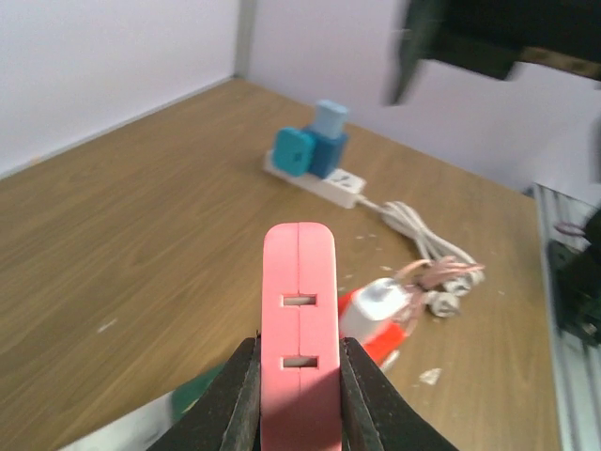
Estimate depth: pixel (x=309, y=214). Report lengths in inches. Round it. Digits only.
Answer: 21
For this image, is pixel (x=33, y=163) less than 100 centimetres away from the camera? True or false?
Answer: true
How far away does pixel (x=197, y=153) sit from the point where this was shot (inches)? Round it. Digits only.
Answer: 24
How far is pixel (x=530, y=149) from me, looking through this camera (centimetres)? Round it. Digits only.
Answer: 74
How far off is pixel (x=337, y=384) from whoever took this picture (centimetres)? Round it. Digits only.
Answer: 7
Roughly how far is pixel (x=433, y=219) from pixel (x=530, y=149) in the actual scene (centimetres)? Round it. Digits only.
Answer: 31
